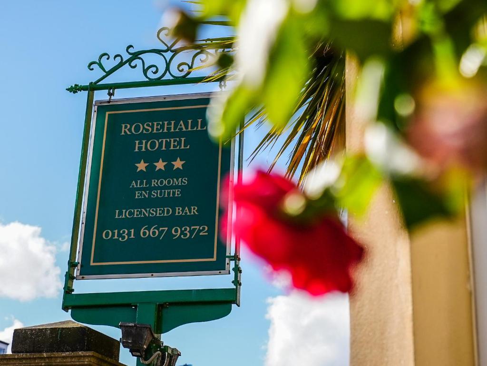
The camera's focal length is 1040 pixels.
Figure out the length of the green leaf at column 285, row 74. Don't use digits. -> Six centimetres.
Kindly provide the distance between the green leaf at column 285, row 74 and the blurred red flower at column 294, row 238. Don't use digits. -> Ten centimetres.
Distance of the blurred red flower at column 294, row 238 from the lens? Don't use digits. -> Sixty-four centimetres.
